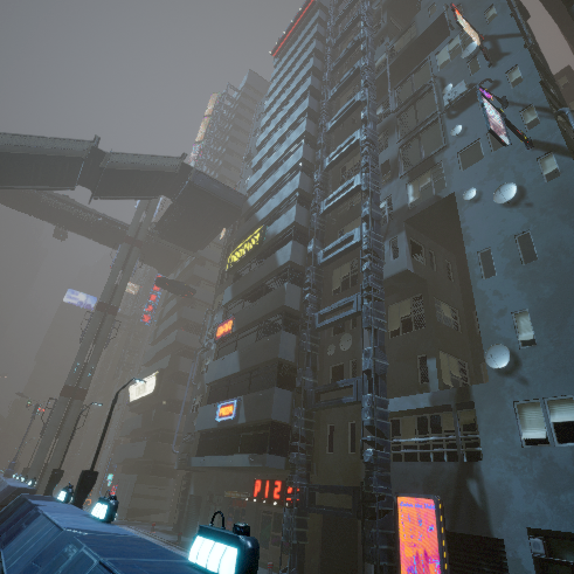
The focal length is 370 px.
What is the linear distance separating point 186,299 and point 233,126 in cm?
3304

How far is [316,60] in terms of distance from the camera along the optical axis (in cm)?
3312

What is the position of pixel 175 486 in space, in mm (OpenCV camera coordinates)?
(-11042, 19708, 38139)

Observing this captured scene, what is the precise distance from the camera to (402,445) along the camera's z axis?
53.4ft

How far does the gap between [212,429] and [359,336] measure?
35.7ft

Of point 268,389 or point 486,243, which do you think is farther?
point 268,389

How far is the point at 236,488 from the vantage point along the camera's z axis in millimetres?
23722

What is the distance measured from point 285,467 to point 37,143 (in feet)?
89.3

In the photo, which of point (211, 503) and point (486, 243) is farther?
point (211, 503)

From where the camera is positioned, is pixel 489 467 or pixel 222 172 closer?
pixel 489 467

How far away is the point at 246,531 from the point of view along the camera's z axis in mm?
4290

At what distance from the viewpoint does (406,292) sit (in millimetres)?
19903

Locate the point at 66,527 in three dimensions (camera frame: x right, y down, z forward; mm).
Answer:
(-3876, 4195, 6754)

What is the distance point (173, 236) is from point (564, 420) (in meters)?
37.2

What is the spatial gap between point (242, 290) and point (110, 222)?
28108 millimetres

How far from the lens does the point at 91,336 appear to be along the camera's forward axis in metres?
38.9

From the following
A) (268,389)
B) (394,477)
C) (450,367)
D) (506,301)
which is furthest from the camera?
(268,389)

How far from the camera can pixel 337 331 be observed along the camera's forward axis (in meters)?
21.3

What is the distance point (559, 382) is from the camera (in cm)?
1151

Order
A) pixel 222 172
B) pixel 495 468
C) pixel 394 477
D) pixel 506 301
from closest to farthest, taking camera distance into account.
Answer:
pixel 495 468, pixel 506 301, pixel 394 477, pixel 222 172

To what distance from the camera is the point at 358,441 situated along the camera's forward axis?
1710cm

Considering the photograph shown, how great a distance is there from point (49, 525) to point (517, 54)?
79.5ft

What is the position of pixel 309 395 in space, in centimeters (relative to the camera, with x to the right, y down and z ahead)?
(105, 507, 1798)
